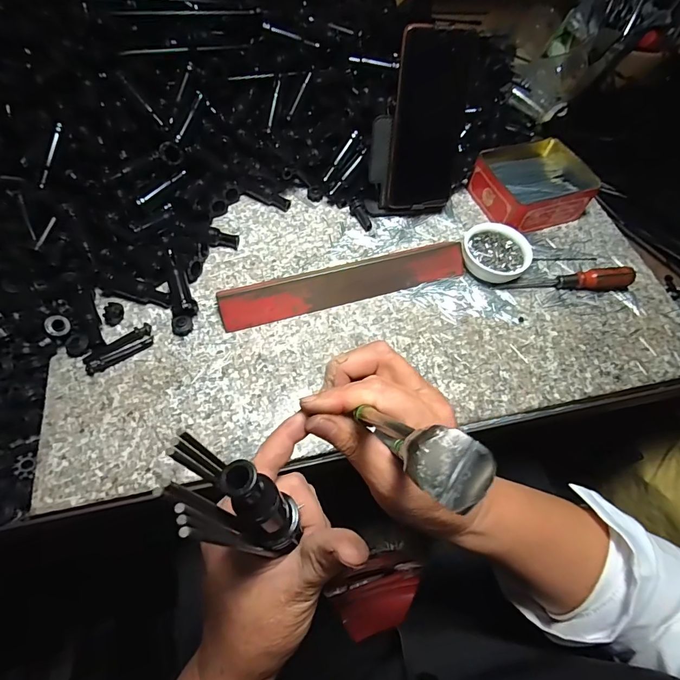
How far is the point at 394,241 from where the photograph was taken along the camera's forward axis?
0.47 meters

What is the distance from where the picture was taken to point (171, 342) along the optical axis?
1.245 ft

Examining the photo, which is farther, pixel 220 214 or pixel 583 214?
pixel 583 214

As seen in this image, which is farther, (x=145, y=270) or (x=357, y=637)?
(x=357, y=637)

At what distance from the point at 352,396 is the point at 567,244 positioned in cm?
41.5

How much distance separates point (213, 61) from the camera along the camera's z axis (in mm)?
445

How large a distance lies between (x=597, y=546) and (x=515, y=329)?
0.700 ft

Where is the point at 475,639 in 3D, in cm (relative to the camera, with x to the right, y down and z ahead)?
(9.4, 20.7, 28.0)

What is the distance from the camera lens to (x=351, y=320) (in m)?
0.41

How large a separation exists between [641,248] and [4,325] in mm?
728

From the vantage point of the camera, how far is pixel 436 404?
0.22 meters

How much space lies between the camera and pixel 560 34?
637 mm

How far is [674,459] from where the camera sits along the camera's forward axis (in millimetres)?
585

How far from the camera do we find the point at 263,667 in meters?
0.19

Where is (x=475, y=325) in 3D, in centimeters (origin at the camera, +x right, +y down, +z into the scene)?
(13.9, -1.5, 41.7)

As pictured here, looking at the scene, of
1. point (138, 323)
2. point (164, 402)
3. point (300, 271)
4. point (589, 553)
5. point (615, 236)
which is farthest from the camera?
point (615, 236)

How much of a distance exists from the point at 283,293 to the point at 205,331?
3.28 inches

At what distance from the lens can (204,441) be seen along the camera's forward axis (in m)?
0.34

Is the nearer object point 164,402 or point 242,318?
point 164,402

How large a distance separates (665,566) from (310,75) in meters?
0.56

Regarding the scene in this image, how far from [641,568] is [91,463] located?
0.39 meters

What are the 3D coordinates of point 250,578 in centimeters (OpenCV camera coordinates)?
(-4.2, 11.2, 19.1)

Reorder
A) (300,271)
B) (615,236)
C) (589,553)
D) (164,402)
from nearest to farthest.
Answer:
1. (589,553)
2. (164,402)
3. (300,271)
4. (615,236)
